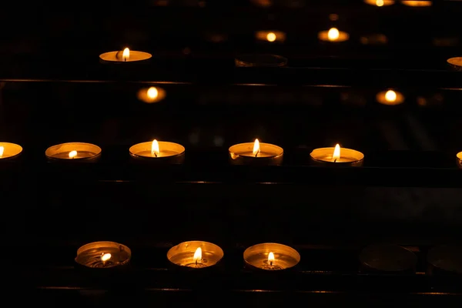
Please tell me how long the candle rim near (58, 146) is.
About 3.9 centimeters.
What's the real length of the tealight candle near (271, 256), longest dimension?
I'd put the tealight candle near (271, 256) at 3.9 centimeters.
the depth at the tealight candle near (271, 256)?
I'd estimate 67.4 centimeters.
